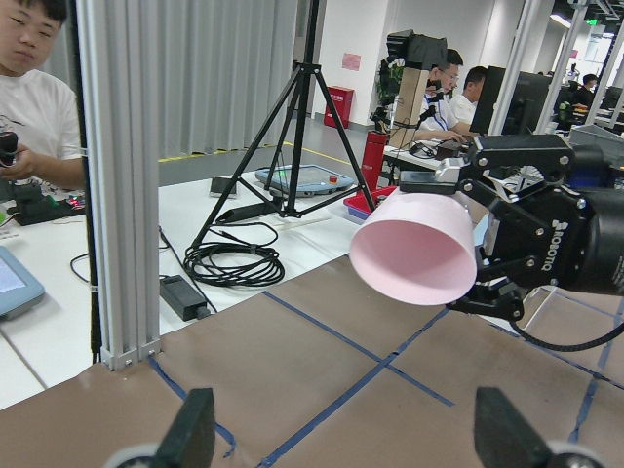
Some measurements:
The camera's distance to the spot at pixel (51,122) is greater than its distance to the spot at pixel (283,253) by 34cm.
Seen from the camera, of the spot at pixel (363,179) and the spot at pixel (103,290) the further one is the spot at pixel (363,179).
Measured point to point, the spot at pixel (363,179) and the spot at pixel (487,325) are 48cm apart.
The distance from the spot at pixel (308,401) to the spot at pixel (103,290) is 27cm.
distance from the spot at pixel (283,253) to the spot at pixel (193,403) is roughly 94cm
